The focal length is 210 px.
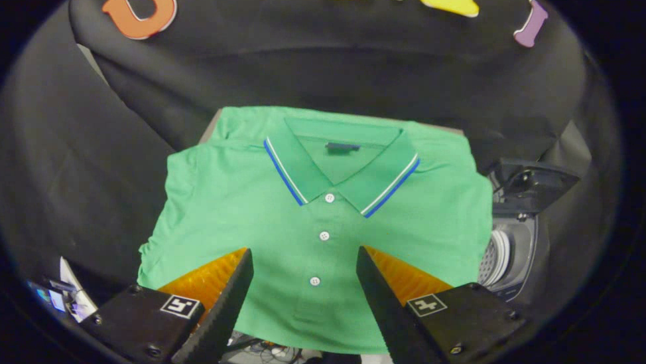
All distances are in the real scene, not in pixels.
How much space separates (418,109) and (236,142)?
2.047ft

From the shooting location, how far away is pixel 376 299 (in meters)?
0.102

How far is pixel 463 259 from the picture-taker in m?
0.163

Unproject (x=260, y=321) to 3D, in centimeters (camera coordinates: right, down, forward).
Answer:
(-5.2, 14.4, 14.4)

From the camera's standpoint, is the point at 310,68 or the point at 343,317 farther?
the point at 310,68

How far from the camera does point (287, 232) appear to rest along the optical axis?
0.613ft

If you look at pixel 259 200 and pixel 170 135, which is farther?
pixel 170 135

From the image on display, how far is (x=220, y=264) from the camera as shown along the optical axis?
116mm

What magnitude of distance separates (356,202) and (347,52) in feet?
1.637

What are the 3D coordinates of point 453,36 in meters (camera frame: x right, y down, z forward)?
(0.352, -0.412, 0.333)

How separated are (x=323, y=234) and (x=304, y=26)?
541mm

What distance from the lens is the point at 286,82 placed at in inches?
23.76

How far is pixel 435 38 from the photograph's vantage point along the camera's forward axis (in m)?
0.359

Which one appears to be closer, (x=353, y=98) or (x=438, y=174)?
(x=438, y=174)

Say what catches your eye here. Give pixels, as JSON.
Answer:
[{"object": "washing machine", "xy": [516, 238]}]

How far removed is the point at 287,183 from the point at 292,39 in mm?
490

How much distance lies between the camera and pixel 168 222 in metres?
0.187

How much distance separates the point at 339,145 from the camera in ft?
0.719
